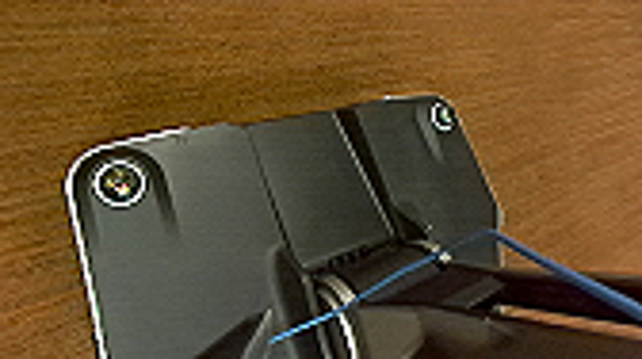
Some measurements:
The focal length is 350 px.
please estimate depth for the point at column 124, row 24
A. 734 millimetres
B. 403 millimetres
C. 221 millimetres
A.
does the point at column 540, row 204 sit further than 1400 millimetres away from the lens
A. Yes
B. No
B.
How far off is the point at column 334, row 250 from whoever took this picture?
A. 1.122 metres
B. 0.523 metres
B.
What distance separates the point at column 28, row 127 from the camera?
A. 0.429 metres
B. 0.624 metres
B.
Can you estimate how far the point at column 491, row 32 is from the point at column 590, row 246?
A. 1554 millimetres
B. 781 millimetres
B.
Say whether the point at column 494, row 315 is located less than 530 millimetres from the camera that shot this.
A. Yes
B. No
A.
